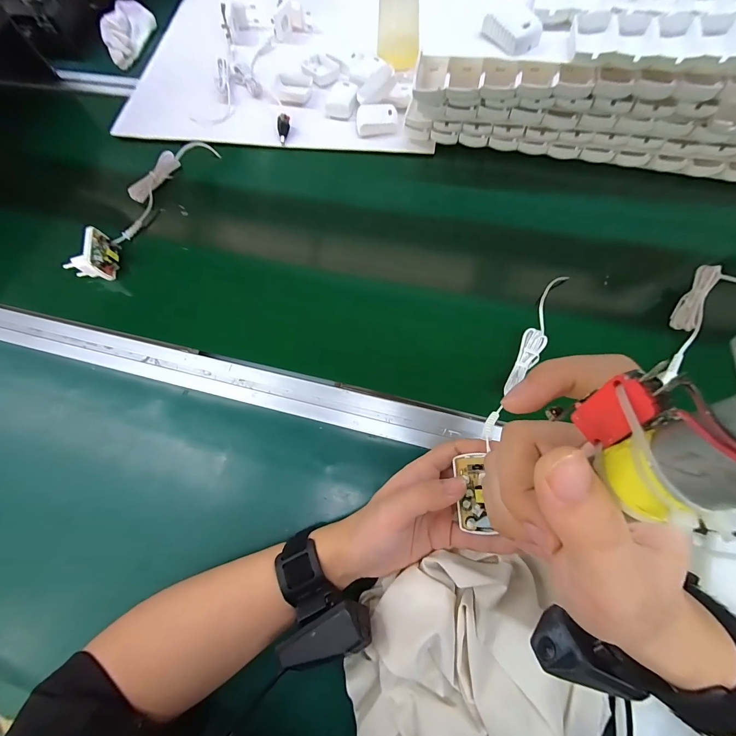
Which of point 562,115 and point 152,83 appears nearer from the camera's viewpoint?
point 562,115

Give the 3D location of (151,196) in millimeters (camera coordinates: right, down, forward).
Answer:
(-316, -251, 480)

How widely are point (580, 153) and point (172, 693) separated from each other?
2.304 ft

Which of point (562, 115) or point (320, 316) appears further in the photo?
point (320, 316)

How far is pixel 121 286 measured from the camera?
459 mm

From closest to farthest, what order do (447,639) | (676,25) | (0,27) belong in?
(447,639), (676,25), (0,27)

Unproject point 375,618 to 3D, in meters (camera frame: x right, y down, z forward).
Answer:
(0.006, 0.202, 0.265)

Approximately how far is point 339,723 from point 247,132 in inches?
28.26

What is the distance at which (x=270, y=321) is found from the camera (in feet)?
1.845

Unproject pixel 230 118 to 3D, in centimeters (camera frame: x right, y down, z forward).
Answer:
(-22.0, -39.9, 52.5)

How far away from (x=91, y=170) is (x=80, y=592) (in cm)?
114.5

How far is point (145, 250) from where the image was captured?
45.5 centimetres

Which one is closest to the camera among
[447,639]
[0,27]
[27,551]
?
[447,639]

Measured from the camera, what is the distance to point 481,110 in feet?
1.356

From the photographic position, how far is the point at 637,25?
343 millimetres

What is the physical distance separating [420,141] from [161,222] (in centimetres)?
38.6

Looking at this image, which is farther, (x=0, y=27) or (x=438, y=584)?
(x=0, y=27)

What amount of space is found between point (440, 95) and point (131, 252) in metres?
0.452

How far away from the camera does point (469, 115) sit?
418 millimetres

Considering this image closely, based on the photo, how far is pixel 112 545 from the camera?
1010 millimetres

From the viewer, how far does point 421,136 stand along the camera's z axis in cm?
46.5

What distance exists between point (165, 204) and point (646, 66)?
60.6 cm

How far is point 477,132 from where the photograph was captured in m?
0.436
